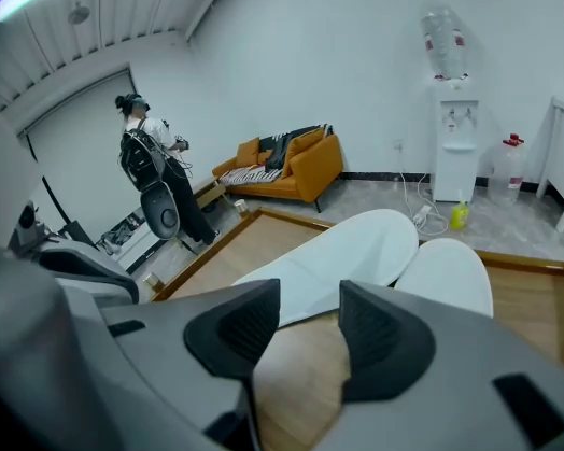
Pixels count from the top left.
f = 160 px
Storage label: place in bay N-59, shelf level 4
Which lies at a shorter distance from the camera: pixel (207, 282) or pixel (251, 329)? pixel (251, 329)
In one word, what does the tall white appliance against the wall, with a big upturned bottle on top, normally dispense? Water
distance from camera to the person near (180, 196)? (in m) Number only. 1.35
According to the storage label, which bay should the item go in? The item should go in bay N-59.
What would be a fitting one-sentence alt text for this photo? A wide-angle view past a robot's gripper shows a white-walled room where someone wearing a headset stands near the far side.
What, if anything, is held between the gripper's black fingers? Nothing
